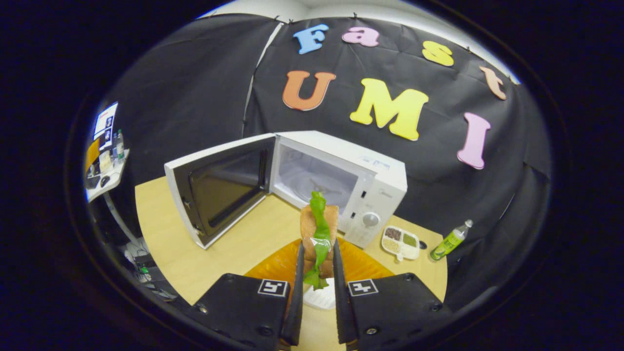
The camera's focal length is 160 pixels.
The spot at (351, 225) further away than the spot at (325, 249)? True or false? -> true
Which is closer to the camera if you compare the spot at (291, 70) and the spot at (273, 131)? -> the spot at (291, 70)
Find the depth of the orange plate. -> 9.2 cm
